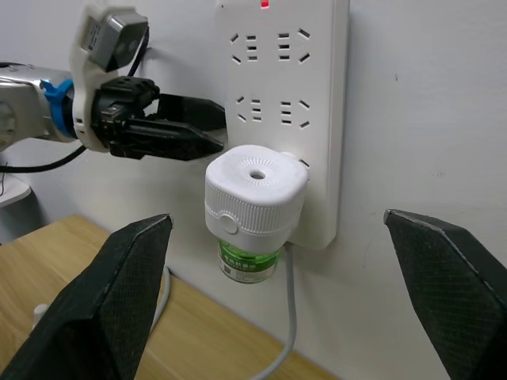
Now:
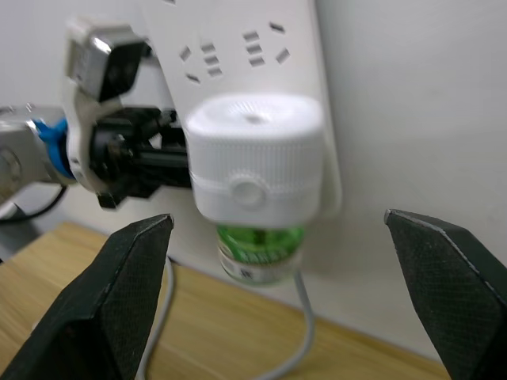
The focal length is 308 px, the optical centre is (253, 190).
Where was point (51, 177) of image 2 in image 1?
moved
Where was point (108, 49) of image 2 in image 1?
moved
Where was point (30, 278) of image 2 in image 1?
[32, 262]
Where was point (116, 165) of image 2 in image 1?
moved
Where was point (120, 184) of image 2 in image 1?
moved
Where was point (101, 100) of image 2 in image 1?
moved
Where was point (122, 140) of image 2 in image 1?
moved
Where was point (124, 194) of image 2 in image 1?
moved
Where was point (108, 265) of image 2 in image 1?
on the gripper
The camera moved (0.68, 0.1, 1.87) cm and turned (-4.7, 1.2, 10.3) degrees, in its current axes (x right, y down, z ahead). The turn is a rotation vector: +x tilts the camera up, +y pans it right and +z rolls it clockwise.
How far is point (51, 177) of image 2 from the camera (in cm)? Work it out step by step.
In image 1: it moved, so can't triangulate
Depth by eye: about 23.4 cm
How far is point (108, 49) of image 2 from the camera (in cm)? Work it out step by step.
In image 1: it moved, so can't triangulate
Depth by eye: about 15.5 cm
